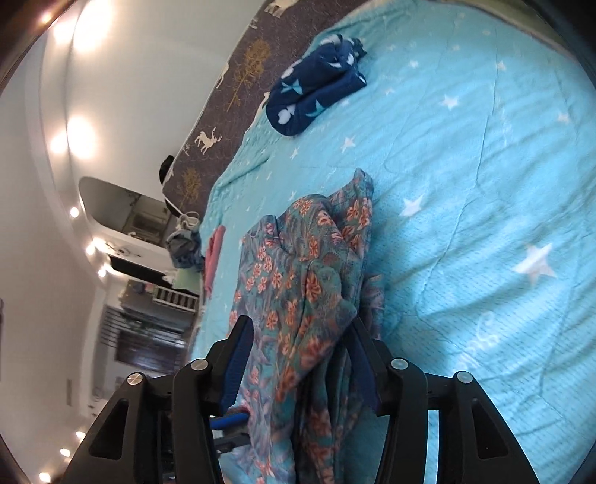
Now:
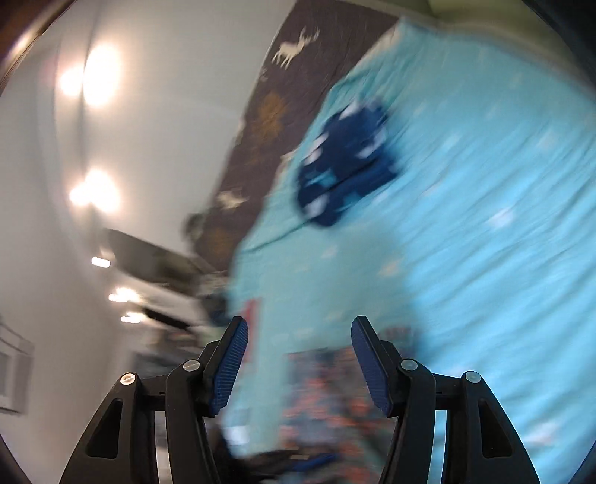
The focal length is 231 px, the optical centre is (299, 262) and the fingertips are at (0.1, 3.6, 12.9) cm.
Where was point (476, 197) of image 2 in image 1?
[425, 95]
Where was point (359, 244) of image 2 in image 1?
[318, 138]
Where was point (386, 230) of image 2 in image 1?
[343, 124]
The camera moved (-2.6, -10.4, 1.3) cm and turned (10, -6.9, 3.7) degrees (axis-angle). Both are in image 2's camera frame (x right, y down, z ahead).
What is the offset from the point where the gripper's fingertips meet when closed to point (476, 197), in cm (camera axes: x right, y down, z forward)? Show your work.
Same point in image 1: (425, 95)
Lens distortion: too large to triangulate
Estimated depth ≈ 18.2 cm
Right of the camera ≈ 18.6 cm
Down from the camera ≈ -6.8 cm
From the fingertips = (right, down, depth) − fingertips = (18.6, -6.8, 18.2) − (0.1, 3.6, 12.9) = (18.5, -10.4, 5.3) cm
If I closed now, would that point be between the fingertips? no
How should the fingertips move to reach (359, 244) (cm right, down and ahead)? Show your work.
Same point in image 1: (318, 138)
Lens distortion: too large to triangulate
Estimated depth ≈ 31.8 cm
Right of the camera = (x − centre x) × depth / focal length = (359 − 299) × 31.8 / 231 = 8.3 cm
Down from the camera = (y − centre y) × depth / focal length = (244 − 262) × 31.8 / 231 = -2.5 cm
From the fingertips = (right, down, depth) − fingertips = (8.3, -2.5, 31.8) − (0.1, 3.6, 12.9) = (8.2, -6.1, 18.9) cm
If I closed now, would that point be between the fingertips? no
